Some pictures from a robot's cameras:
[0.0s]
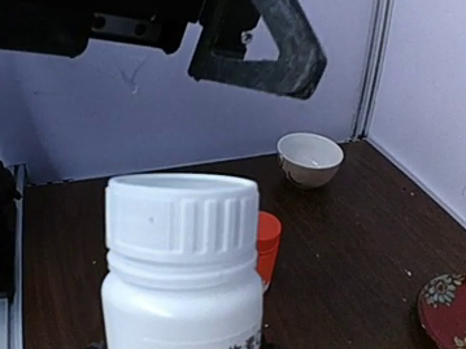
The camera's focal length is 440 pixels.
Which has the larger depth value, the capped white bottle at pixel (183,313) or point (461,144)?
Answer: Point (461,144).
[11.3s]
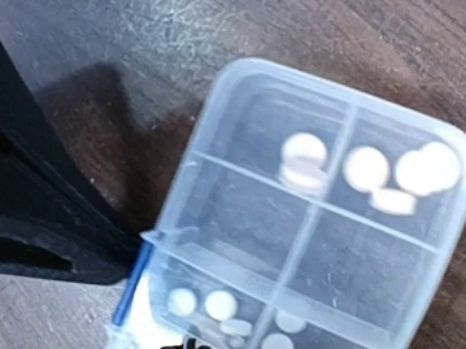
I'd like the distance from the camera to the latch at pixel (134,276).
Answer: Approximately 11.3 centimetres.
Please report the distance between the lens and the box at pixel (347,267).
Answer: Approximately 10.9 centimetres.
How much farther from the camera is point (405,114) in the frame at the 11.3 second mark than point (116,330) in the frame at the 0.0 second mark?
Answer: 2.8 centimetres.
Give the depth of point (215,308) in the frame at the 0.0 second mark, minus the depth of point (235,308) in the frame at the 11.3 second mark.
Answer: -4.0 centimetres.
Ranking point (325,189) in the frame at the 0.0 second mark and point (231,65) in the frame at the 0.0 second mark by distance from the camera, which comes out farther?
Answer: Point (325,189) in the frame at the 0.0 second mark.
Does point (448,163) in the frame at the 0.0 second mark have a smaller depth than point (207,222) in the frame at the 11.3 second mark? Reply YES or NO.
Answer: NO.
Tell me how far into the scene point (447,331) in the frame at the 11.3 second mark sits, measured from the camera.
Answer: Approximately 10.4 centimetres.
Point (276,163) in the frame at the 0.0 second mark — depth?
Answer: Approximately 83.8 centimetres.
